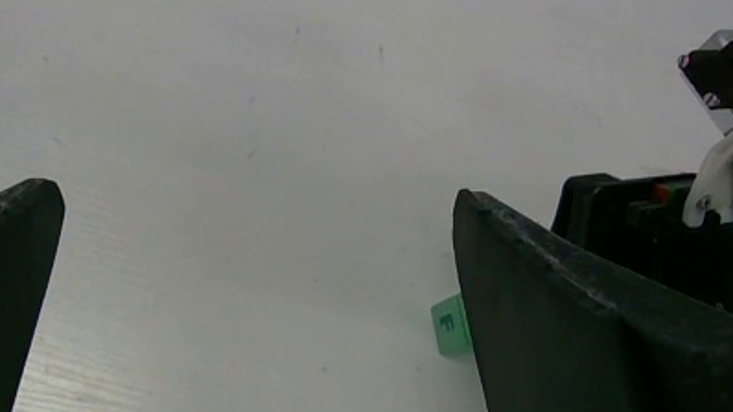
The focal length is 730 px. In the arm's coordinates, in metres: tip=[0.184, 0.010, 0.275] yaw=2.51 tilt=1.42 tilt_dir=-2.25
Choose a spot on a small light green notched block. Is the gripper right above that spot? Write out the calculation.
Small light green notched block: pixel (452, 326)
Where the gripper would land: (116, 401)
Error right in the image ~ 0.186 m
Error up in the image ~ 0.048 m
Image right, in the arm's axes = (cos(yaw), sin(yaw)) = (cos(2.51), sin(2.51)) = (-0.807, 0.590)
Image up, in the arm's axes = (-sin(yaw), cos(yaw)) = (-0.590, -0.807)
Move = error right * image right + error up * image up = 0.186 * (-0.807, 0.590) + 0.048 * (-0.590, -0.807) = (-0.178, 0.071) m
Goal = tip + move = (0.184, 0.010) + (-0.178, 0.071) = (0.006, 0.081) m
Length of the move = sqrt((-0.178)**2 + 0.071**2) = 0.192 m
Lined up (within 0.02 m)? 0.192 >= 0.02, so no
